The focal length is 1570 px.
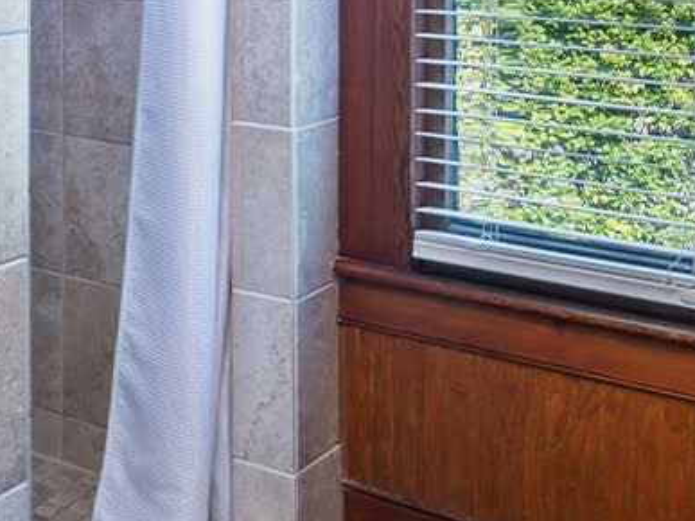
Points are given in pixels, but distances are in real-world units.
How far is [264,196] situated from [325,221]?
0.47 feet

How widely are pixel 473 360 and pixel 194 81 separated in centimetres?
67

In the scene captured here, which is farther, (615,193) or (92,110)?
(92,110)

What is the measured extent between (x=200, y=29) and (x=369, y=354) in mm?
666

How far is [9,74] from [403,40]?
97 cm

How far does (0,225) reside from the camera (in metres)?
2.02

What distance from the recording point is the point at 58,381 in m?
3.37

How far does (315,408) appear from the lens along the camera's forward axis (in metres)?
2.90

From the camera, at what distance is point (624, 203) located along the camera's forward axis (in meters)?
2.72

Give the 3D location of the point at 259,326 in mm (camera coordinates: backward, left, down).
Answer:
(-2820, 159, 115)

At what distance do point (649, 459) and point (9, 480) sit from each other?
3.58ft

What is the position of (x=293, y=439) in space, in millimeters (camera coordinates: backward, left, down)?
(-2827, 101, 312)

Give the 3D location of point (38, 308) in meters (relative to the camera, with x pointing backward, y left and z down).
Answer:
(-3.38, 0.66, 0.11)

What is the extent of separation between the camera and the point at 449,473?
2885mm

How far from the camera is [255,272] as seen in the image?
9.23 ft

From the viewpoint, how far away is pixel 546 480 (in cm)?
280

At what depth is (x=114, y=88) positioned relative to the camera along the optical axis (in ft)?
10.4

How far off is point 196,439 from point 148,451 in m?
0.11

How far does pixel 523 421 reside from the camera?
2806 mm
